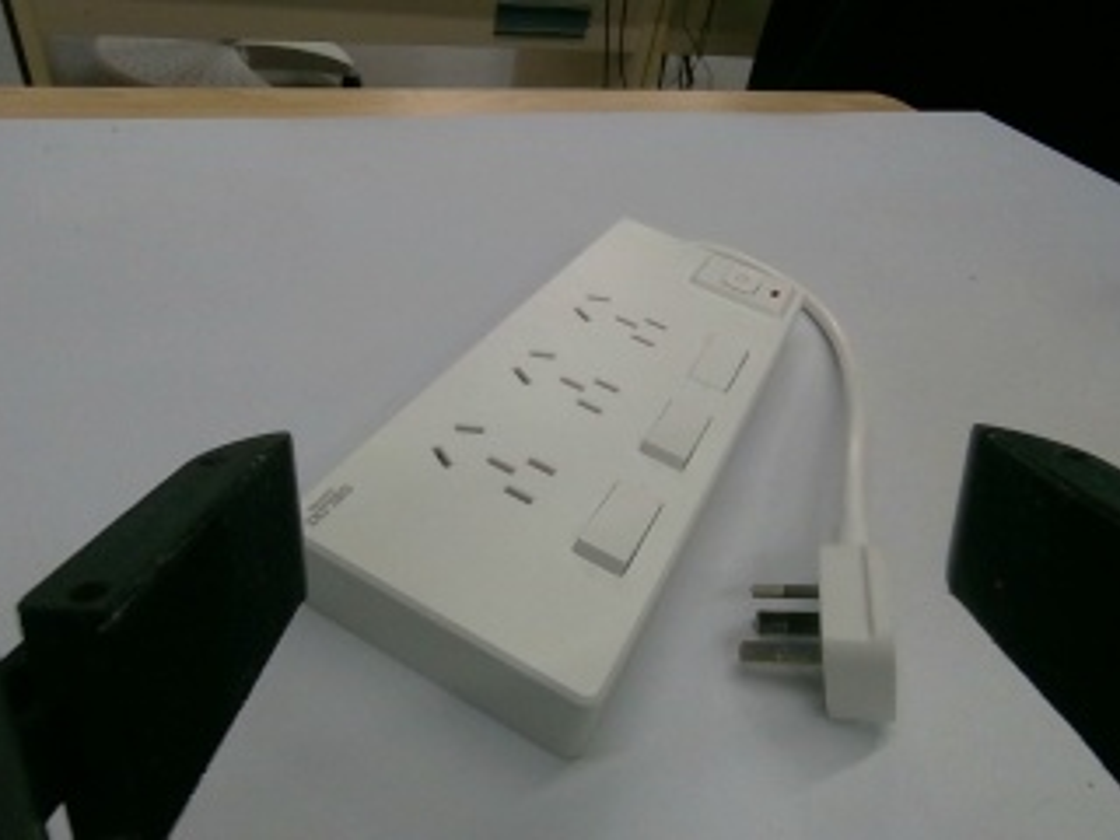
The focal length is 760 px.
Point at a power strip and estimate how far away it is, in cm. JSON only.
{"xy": [502, 519], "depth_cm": 19.1}
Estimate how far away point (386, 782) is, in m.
0.16
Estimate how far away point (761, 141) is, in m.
0.51
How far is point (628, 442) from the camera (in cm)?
22.0
